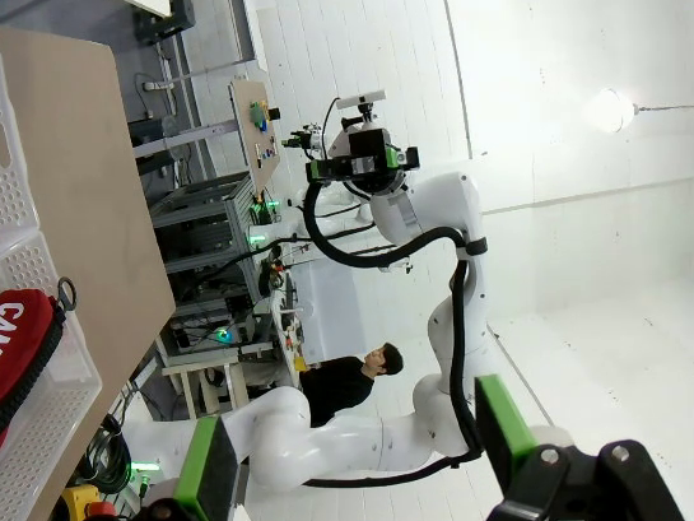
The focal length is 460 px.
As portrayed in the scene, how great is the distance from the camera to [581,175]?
411.8 centimetres

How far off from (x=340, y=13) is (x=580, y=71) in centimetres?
228.2

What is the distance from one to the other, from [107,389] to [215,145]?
143.44 inches

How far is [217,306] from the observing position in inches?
105.58

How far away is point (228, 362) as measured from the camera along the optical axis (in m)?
2.741

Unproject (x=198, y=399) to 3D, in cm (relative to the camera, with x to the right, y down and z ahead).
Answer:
(-102.4, 95.3, 297.3)

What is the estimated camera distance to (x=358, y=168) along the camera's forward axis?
0.598m

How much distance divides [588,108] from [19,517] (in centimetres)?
474.7

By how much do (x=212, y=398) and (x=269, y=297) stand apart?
3.072 feet

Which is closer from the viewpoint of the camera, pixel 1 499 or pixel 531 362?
pixel 1 499

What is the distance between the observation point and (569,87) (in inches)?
149.79

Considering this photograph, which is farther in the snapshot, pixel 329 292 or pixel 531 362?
pixel 531 362

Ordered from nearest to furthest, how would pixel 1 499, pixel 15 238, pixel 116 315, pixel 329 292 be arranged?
1. pixel 1 499
2. pixel 15 238
3. pixel 116 315
4. pixel 329 292

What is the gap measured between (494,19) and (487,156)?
128.0 centimetres

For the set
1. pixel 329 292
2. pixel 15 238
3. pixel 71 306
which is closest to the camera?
pixel 15 238

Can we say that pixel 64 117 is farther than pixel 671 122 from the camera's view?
No

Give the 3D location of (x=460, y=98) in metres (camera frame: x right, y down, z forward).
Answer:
(1.017, -1.449, 3.894)

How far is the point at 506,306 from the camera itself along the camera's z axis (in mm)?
4661

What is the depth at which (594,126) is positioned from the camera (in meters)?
3.931

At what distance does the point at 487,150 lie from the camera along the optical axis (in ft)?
13.409

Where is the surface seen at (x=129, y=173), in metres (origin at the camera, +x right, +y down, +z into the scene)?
(-0.437, -0.177, 0.851)

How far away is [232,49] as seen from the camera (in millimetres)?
3453

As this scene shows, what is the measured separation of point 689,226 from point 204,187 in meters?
4.983
